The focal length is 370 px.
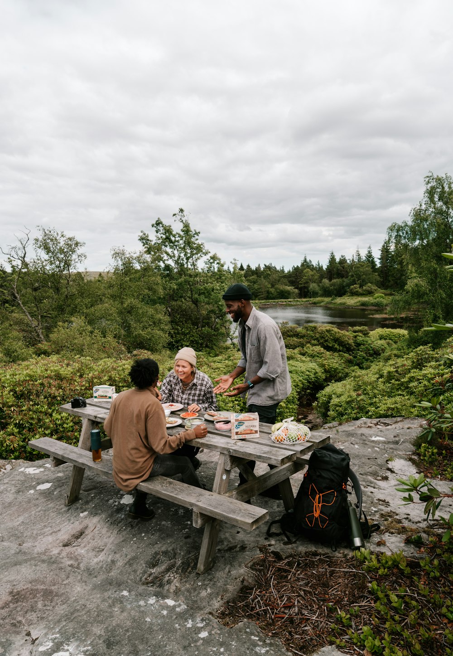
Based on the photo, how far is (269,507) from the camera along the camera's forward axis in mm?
3904

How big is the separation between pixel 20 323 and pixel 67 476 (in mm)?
15065

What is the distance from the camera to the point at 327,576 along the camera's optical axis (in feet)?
9.02

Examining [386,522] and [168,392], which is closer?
[386,522]

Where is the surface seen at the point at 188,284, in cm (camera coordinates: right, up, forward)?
(-251, 285, 2488)

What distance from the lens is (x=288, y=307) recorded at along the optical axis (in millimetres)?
74250

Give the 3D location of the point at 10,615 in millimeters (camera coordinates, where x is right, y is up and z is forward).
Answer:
(-1437, -1912, 2496)

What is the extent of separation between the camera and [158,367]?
3451 millimetres

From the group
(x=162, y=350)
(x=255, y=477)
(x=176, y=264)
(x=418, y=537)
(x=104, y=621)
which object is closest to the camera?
(x=104, y=621)

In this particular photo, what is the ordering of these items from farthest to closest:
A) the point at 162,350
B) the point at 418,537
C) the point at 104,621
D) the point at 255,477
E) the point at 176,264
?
1. the point at 176,264
2. the point at 162,350
3. the point at 255,477
4. the point at 418,537
5. the point at 104,621

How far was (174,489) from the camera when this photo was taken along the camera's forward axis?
3.20 metres

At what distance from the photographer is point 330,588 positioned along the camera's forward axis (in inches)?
103

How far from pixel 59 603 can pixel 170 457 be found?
4.43ft

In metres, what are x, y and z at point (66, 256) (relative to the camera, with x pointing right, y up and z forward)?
(-8.12, 3.62, 19.08)

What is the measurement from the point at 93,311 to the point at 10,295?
13.2 feet

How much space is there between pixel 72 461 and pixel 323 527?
8.45 feet

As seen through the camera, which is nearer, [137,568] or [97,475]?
[137,568]

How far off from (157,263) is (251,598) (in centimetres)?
2333

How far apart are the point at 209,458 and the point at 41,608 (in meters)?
2.94

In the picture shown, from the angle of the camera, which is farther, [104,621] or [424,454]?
[424,454]

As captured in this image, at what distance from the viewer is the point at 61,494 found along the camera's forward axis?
14.3 ft

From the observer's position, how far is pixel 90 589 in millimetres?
2760

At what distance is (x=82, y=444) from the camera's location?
4.66 metres
